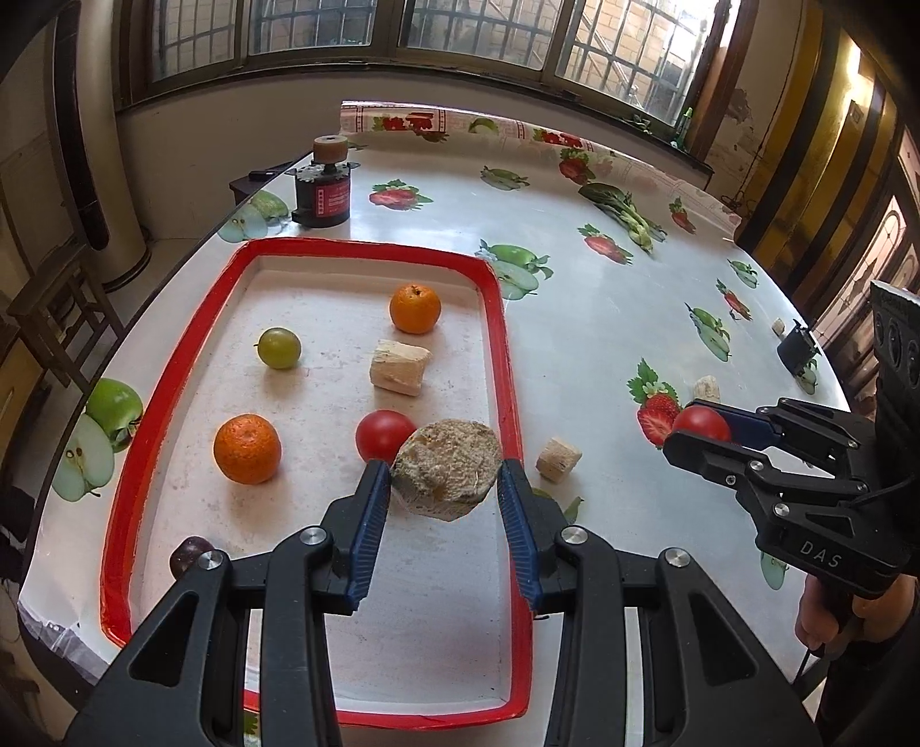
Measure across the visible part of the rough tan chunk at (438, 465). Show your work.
Real size: about 3.2 cm
Opposite edges: (398, 452), (493, 483)
Size in the image = sqrt((493 - 398)^2 + (483 - 452)^2) = 100 px
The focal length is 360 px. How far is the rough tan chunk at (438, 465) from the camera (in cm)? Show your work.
Distance = focal length * real size / size in the image = 360 * 3.2 / 100 = 11.5 cm
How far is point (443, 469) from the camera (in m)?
0.109
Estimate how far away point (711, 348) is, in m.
0.315
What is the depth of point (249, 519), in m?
0.152
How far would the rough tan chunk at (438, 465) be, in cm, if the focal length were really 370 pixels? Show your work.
Distance = focal length * real size / size in the image = 370 * 3.2 / 100 = 11.8 cm
